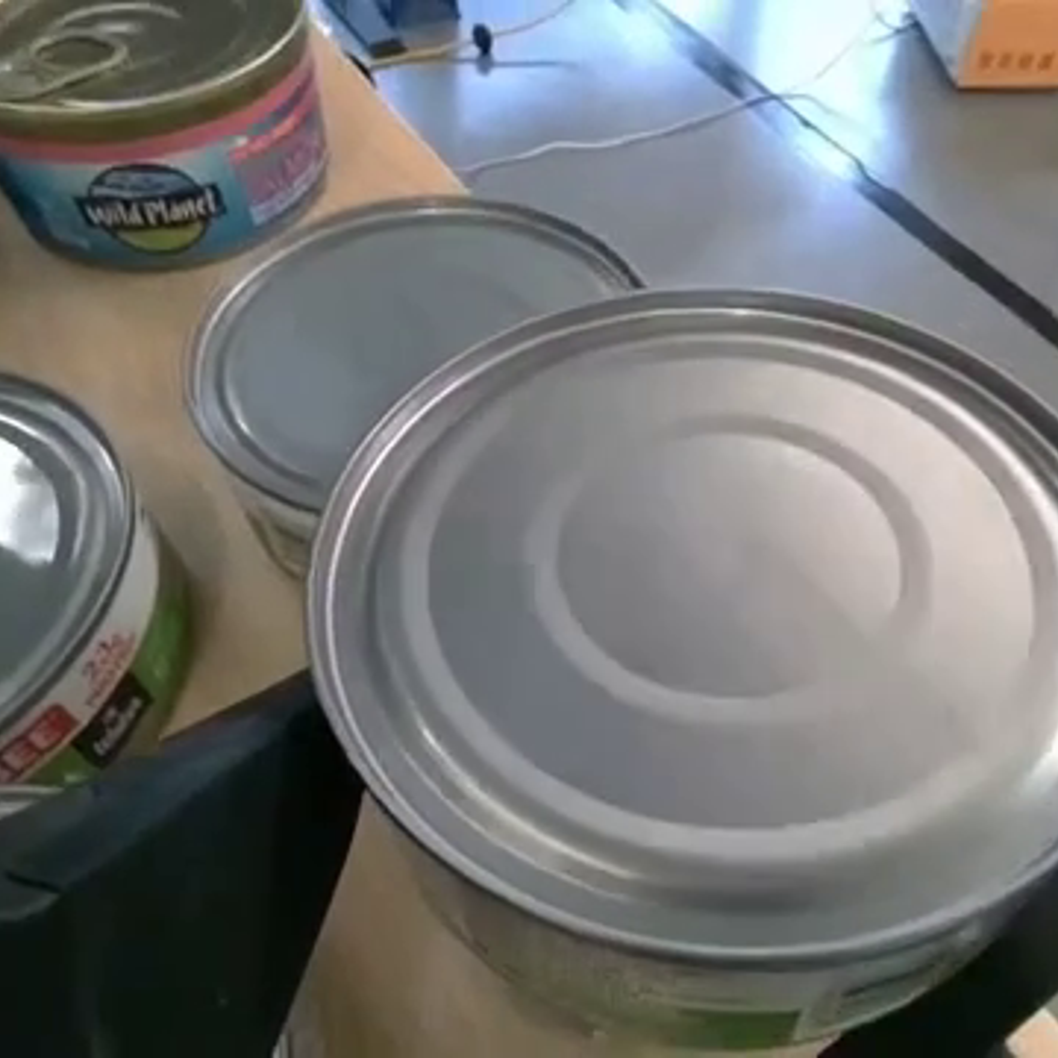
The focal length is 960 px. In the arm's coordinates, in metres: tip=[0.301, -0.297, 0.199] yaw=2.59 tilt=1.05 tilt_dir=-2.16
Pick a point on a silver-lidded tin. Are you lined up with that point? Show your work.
Silver-lidded tin: pixel (736, 601)
Spot straight below the gripper: (733, 693)
Error right in the image ~ -0.003 m
Error up in the image ~ 0.001 m
Image right, in the arm's axes = (cos(yaw), sin(yaw)) = (cos(2.59), sin(2.59)) = (-0.852, 0.524)
Image up, in the arm's axes = (-sin(yaw), cos(yaw)) = (-0.524, -0.852)
Move = error right * image right + error up * image up = -0.003 * (-0.852, 0.524) + 0.001 * (-0.524, -0.852) = (0.002, -0.002) m
Target = tip + move = (0.301, -0.297) + (0.002, -0.002) = (0.303, -0.299) m
Distance to move = sqrt(0.002**2 + (-0.002)**2) = 0.003 m
Lined up (within 0.02 m)? 0.003 < 0.02, so yes
